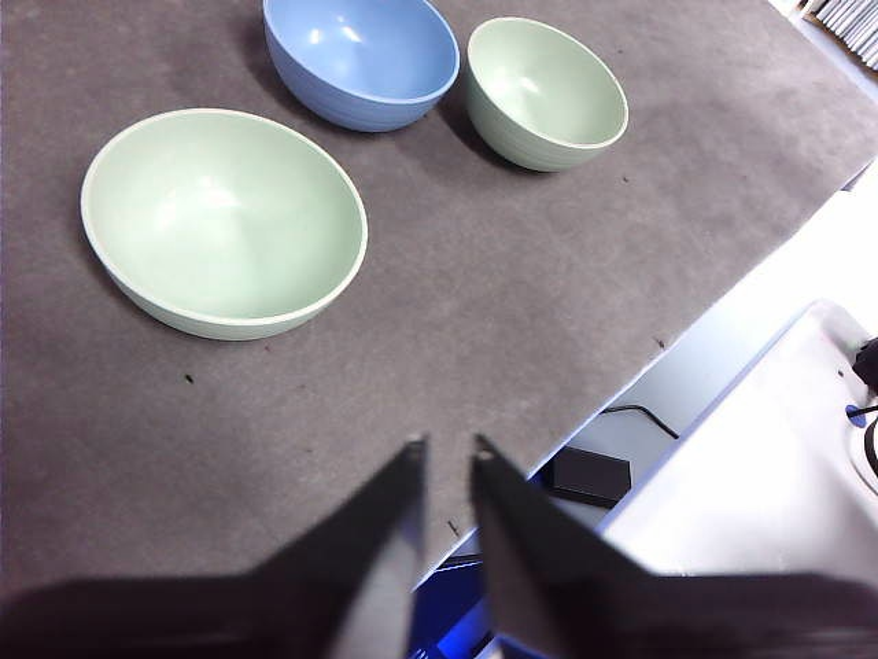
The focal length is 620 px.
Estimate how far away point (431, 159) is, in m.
0.47
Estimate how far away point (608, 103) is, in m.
0.52
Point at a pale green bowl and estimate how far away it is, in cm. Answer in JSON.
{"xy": [218, 218], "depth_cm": 36.9}
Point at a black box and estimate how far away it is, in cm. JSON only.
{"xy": [590, 478], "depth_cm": 128.9}
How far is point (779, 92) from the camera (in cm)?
74.0
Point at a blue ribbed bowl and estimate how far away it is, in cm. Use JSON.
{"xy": [358, 56], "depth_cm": 49.0}
